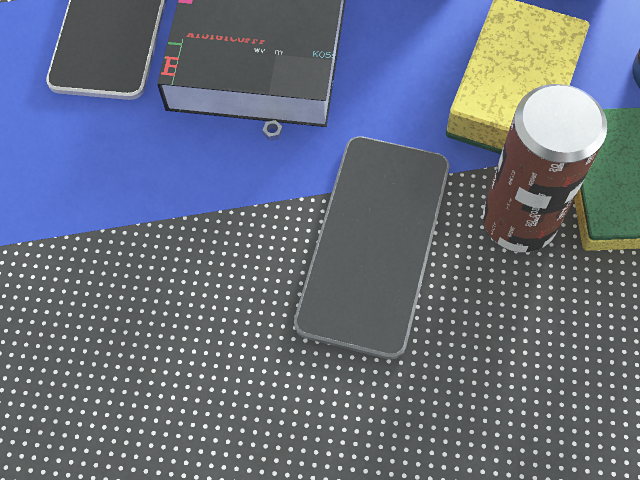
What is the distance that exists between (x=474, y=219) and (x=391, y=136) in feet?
0.293

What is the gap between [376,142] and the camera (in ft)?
2.141

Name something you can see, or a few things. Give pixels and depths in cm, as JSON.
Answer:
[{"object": "nut", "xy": [270, 126], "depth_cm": 66.6}, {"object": "sponge", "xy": [512, 68], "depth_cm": 64.5}]

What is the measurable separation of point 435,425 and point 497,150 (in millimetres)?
208

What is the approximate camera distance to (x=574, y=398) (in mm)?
579

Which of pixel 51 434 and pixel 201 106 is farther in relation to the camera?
pixel 201 106

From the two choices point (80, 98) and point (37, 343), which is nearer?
point (37, 343)

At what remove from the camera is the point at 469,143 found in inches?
25.89

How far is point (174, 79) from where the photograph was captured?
0.646 meters

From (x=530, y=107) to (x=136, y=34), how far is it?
332 mm

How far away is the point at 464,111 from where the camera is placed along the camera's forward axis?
631mm

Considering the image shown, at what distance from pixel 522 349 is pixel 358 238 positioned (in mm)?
133

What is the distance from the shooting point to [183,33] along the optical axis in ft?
2.175

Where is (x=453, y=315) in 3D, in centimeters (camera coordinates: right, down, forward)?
(9.0, 5.1, 60.5)

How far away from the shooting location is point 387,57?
27.32 inches

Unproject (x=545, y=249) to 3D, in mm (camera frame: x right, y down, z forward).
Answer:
(157, 7, 624)

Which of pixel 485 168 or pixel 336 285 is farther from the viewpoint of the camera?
pixel 485 168

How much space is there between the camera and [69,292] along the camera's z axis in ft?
2.025
